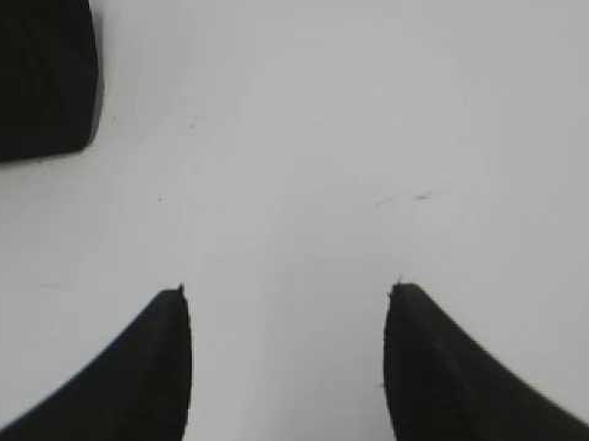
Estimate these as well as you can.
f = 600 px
The spot at pixel <573, 110> is at a depth of 44cm.
For the spot at pixel <293, 406> versus the spot at pixel <17, 172>, the deeper object is the spot at pixel <17, 172>.
Straight-line distance, the spot at pixel <22, 215> to the spot at pixel <43, 276>: 5cm.
Measured point to point, the spot at pixel <17, 172> and the spot at pixel <573, 110> are 40cm apart.
The camera's distance to the spot at pixel <22, 215> comes out to 40cm.
The image puts the spot at pixel <208, 207> at a depth of 40cm.
From the lens, the spot at pixel <43, 276> is about 37cm away.
